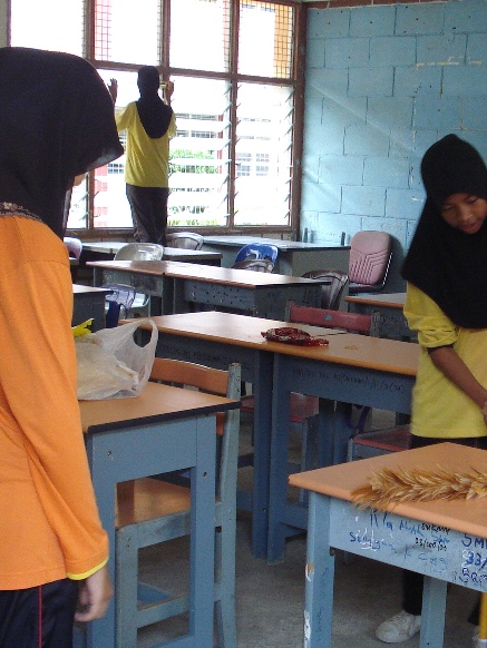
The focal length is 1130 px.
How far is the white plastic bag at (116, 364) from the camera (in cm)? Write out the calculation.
Endpoints: (76, 357), (155, 357)
True span ≈ 21.9 cm
Apparent span = 155 - 76 = 79 px
Distance from the camera = focal length × true span / apparent span = 1130 × 21.9 / 79 = 313.3 cm
